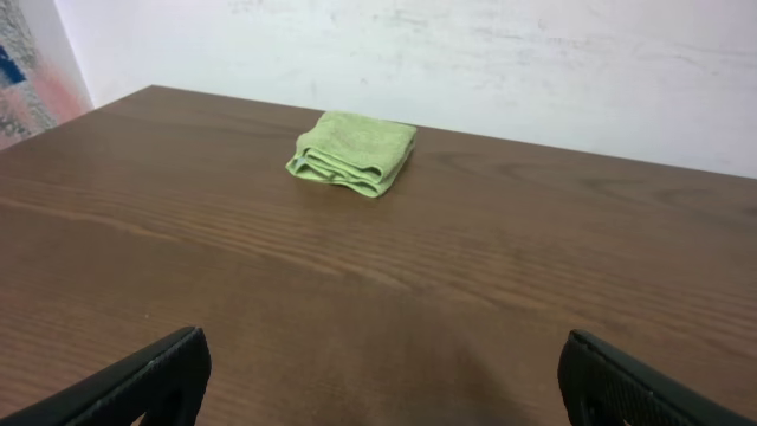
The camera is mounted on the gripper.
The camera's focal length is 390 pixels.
how far to the green cloth at 356,147 from the fingertips Answer: 39.3 centimetres
